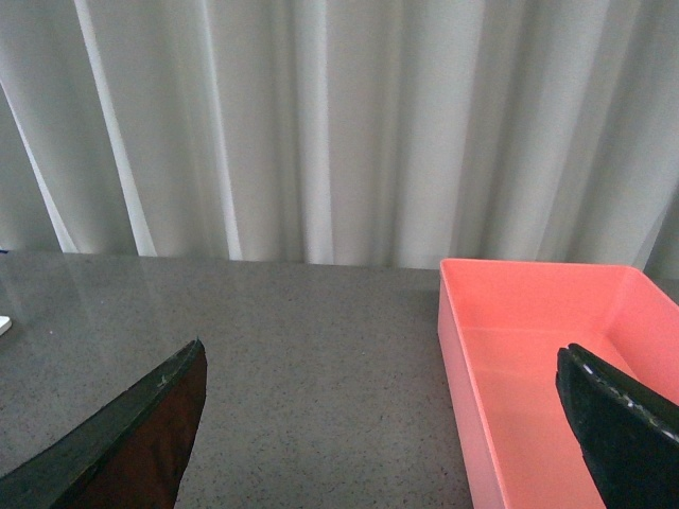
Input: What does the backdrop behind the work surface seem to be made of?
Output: Draped fabric, like a curtain
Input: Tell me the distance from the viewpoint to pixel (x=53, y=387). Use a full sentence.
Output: The camera is separated from pixel (x=53, y=387) by 49.1 centimetres.
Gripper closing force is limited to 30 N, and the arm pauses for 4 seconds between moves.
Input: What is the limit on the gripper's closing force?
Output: 30 N
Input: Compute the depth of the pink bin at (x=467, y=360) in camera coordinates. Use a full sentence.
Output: The distance from the camera to the pink bin at (x=467, y=360) is 36.8 centimetres.
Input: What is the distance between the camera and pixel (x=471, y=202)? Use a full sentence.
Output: The distance between the camera and pixel (x=471, y=202) comes out to 68.1 centimetres.
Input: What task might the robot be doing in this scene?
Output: Possibly placing items into a container
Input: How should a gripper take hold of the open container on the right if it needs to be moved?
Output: Pinch one of its thin side walls near the rim and lift it slowly so it stays level.
